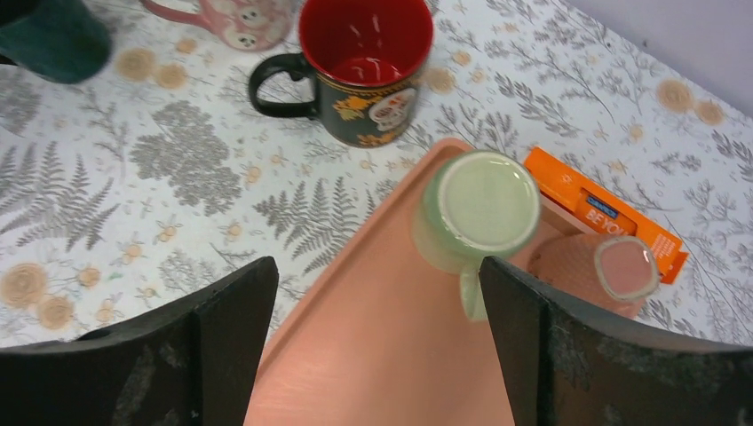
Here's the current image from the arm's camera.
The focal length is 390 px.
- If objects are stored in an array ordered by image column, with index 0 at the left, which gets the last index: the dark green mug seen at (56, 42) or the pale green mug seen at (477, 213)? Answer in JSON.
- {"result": "the pale green mug"}
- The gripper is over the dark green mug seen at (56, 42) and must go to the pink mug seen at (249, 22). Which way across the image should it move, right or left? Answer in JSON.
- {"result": "right"}
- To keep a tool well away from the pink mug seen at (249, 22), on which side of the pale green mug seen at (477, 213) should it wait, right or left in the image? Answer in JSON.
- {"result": "right"}
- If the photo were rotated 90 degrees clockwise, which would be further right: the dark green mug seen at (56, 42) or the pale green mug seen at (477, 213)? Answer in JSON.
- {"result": "the dark green mug"}
